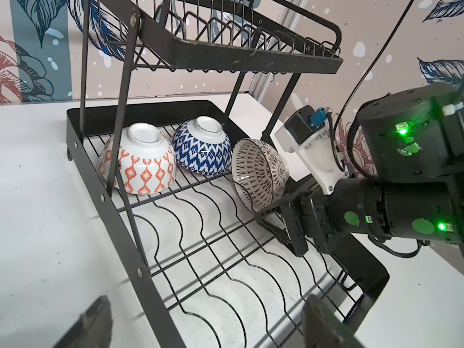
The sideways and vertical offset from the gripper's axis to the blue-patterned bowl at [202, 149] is 3 mm to the left and 87 mm down.
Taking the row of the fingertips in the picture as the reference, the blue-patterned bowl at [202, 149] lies above it.
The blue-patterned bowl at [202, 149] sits 324 mm from the gripper's fingertips.
